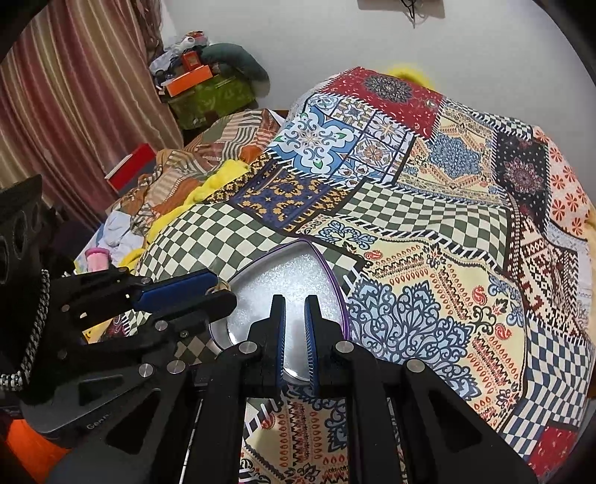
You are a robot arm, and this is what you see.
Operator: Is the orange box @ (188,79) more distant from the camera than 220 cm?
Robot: No.
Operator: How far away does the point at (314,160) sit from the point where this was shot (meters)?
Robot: Roughly 0.333 m from the viewpoint.
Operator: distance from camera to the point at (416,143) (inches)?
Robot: It's 13.2 in away.
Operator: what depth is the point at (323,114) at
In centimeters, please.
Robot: It's roughly 35.6 cm from the lens.
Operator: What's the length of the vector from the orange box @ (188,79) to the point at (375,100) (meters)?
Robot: roughly 1.180 m
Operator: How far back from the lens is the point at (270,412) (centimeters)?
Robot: It's about 13.9 cm away.
